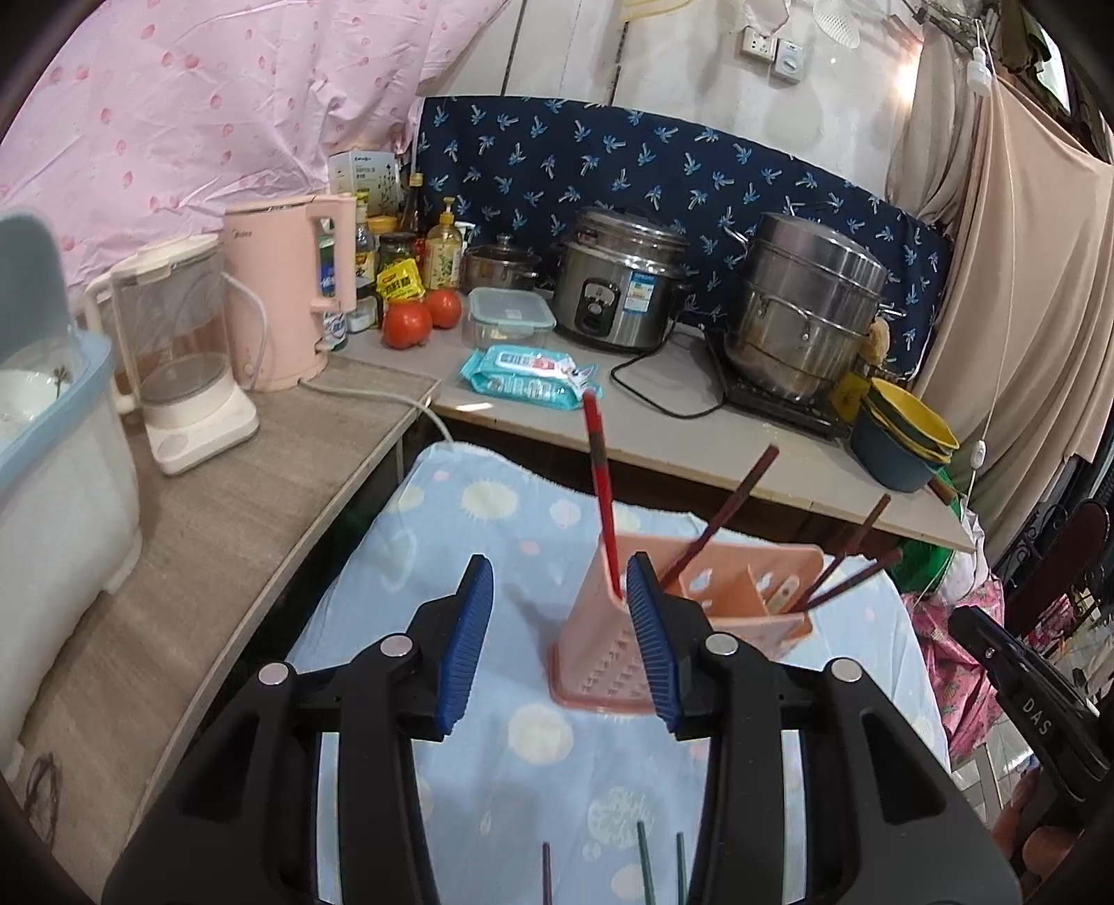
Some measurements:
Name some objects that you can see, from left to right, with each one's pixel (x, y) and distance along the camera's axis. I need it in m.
1. pink electric kettle: [270, 246]; 0.367 m
2. red tomato: [405, 324]; 0.648 m
3. red tomato: [444, 305]; 0.737 m
4. yellow sauce bottle: [444, 242]; 0.825 m
5. clear plastic food container: [495, 316]; 0.684 m
6. blue wet wipes pack: [546, 378]; 0.596 m
7. pink plastic utensil holder: [594, 663]; 0.252 m
8. chopstick: [597, 449]; 0.226 m
9. silver rice cooker: [620, 274]; 0.710 m
10. chopstick: [738, 497]; 0.254 m
11. stainless steel steamer pot: [810, 298]; 0.592 m

